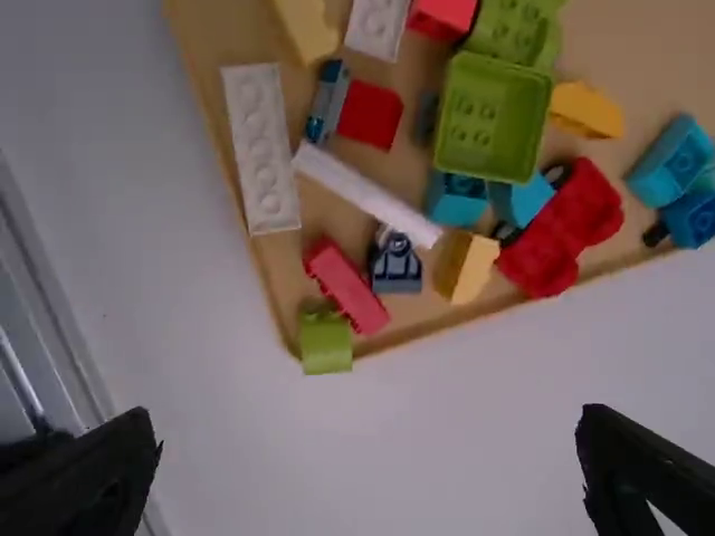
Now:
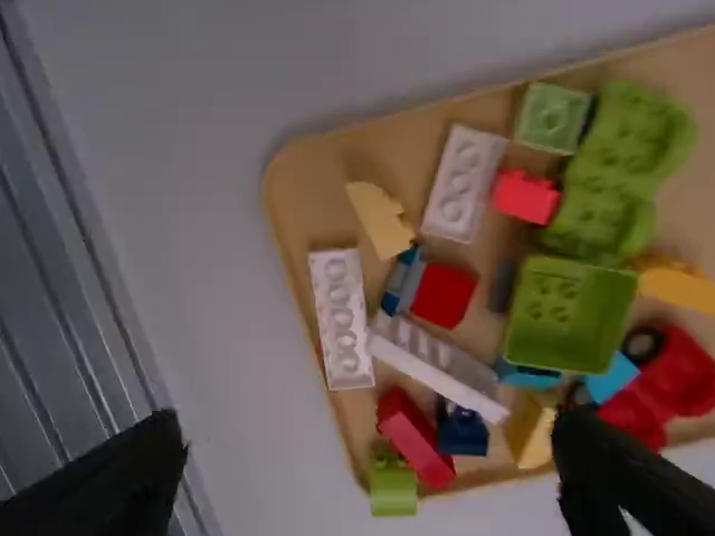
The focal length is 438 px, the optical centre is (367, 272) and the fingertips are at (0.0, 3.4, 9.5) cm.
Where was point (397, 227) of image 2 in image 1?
[320, 26]
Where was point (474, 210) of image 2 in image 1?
[396, 25]
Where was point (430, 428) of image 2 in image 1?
[361, 269]
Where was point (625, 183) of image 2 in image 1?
[535, 0]
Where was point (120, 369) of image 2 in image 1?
out of view
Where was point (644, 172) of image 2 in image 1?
out of view
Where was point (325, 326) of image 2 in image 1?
[243, 159]
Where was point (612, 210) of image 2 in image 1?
[526, 26]
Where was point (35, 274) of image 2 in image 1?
out of view
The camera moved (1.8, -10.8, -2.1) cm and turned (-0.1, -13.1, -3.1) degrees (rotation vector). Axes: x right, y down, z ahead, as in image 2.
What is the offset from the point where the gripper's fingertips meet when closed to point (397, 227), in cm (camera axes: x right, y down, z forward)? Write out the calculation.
In image 1: (320, 26)
Lens distortion: small
With the camera's turn undone = (320, 26) rotated by (0.1, 13.1, 3.1) degrees = (434, 24)
Disparity in y = 24 − 227 = -203 px
Pixels from centre = 24 − 272 = -248 px
Depth = (focal length × move down − pixels from centre × move ahead) ÷ disparity = (438 × (-10.8) − (-248) × (-2.1)) ÷ (-203) = (-4730.4 − 520.8) ÷ (-203) = -5251.2 ÷ (-203) = 25.9 cm
Right of the camera = (x − centre x) × depth ÷ focal length = (397 − 367) × 25.9 ÷ 438 = 1.8 cm
Down from the camera = (y − centre y) × depth ÷ focal length = (227 − 272) × 25.9 ÷ 438 = -2.7 cm
Offset = (right, down, depth) − fingertips = (1.8, -2.7, 25.9) − (0.0, 3.4, 9.5) = (1.8, -6.1, 16.4) cm
Between the fingers? no
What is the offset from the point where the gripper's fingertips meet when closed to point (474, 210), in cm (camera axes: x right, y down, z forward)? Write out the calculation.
In image 1: (396, 25)
Lens distortion: small
With the camera's turn undone = (396, 25) rotated by (0.1, 13.1, 3.1) degrees = (514, 17)
Disparity in y = 17 − 210 = -193 px
Pixels from centre = 17 − 272 = -255 px
Depth = (focal length × move down − pixels from centre × move ahead) ÷ disparity = (438 × (-10.8) − (-255) × (-2.1)) ÷ (-193) = (-4730.4 − 535.5) ÷ (-193) = -5265.9 ÷ (-193) = 27.3 cm
Right of the camera = (x − centre x) × depth ÷ focal length = (474 − 367) × 27.3 ÷ 438 = 6.7 cm
Down from the camera = (y − centre y) × depth ÷ focal length = (210 − 272) × 27.3 ÷ 438 = -3.9 cm
Offset = (right, down, depth) − fingertips = (6.7, -3.9, 27.3) − (0.0, 3.4, 9.5) = (6.7, -7.3, 17.8) cm
Between the fingers? no
